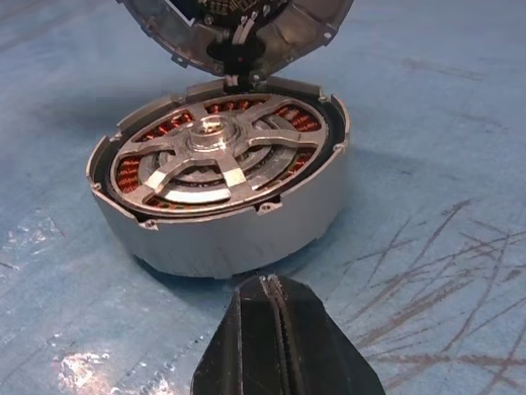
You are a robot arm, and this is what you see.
<question>Width of the motor housing greater than 45 mm? (yes/no)</question>
<answer>yes</answer>
<question>From the camera, how far is the motor housing? (Unit: mm) Just the number.</question>
<answer>123</answer>
